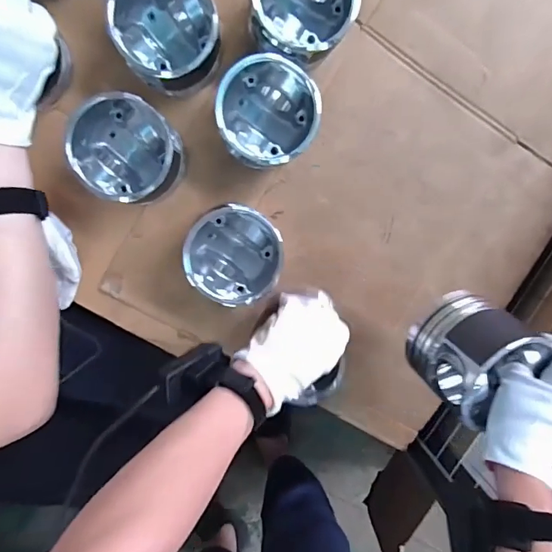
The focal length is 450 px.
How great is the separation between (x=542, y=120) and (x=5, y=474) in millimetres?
1273

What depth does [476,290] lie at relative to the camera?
0.65 meters

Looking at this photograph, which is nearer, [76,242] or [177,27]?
[177,27]

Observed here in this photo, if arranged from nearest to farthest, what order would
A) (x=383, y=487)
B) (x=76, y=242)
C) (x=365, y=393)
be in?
(x=76, y=242)
(x=365, y=393)
(x=383, y=487)

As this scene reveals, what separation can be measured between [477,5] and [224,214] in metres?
0.43

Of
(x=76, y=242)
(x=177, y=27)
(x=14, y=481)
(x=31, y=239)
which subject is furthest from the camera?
(x=14, y=481)

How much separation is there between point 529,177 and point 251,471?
35.16 inches

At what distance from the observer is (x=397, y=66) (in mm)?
583

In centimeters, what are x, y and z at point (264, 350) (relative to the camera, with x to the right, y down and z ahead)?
(-1.2, 7.4, 45.0)

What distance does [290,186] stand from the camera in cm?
59.6

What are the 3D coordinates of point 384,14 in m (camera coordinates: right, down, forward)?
(0.137, -0.331, 0.575)

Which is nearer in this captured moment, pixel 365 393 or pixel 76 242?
pixel 76 242

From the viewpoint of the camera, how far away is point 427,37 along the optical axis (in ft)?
1.95

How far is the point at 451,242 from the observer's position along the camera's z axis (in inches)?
24.80

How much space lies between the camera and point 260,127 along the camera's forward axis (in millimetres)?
552

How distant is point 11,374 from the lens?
0.38 metres

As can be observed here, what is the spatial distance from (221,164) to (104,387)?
0.35 metres

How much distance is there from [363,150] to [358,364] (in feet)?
0.99

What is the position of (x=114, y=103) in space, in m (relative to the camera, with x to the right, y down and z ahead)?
(-0.185, -0.198, 0.520)

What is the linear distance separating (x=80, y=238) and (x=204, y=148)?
7.86 inches

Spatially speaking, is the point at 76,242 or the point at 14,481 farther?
the point at 14,481

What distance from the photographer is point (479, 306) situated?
47.9cm

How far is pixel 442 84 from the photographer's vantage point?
0.60 meters
